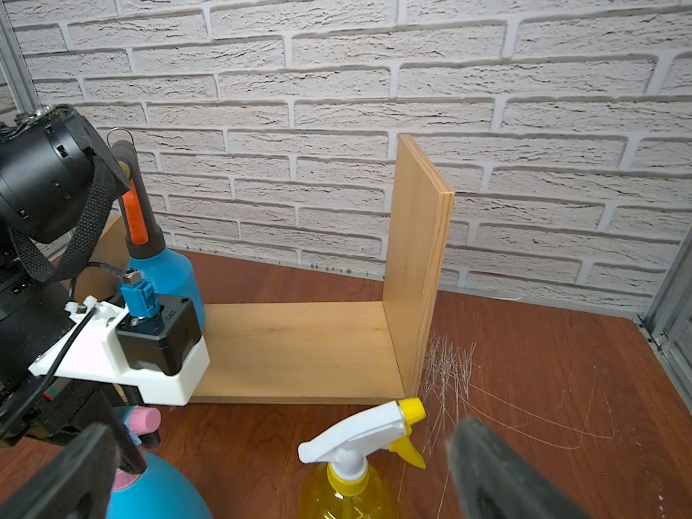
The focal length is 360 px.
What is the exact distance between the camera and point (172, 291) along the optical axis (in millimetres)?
411

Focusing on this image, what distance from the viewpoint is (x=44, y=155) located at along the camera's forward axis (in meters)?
0.170

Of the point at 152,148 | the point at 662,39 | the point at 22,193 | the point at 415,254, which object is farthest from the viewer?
the point at 152,148

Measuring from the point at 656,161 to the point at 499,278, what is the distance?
25.4cm

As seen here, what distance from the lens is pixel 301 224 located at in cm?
71.3

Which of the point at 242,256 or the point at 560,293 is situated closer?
the point at 560,293

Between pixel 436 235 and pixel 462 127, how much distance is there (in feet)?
1.061

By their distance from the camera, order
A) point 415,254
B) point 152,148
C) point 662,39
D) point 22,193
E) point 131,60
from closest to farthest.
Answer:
1. point 22,193
2. point 415,254
3. point 662,39
4. point 131,60
5. point 152,148

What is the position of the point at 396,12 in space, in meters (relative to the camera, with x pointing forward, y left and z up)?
(0.506, -0.067, 0.323)

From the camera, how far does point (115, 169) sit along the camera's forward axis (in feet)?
0.640

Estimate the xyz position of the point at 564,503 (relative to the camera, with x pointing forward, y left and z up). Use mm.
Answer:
(75, -38, -41)

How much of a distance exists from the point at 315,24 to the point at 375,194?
0.272 metres

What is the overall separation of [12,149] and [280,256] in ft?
1.966

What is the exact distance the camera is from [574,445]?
471mm

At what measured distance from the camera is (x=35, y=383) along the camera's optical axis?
0.596ft

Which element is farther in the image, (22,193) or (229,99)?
(229,99)

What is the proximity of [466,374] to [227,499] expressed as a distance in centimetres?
34.3

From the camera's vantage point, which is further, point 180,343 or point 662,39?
point 662,39

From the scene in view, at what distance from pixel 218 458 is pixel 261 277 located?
1.128 ft

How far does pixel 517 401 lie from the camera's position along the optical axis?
1.683 ft

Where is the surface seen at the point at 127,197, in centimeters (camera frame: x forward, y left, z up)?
(34.5, 23.1, 6.1)

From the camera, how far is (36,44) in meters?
0.605

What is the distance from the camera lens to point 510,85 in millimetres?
535
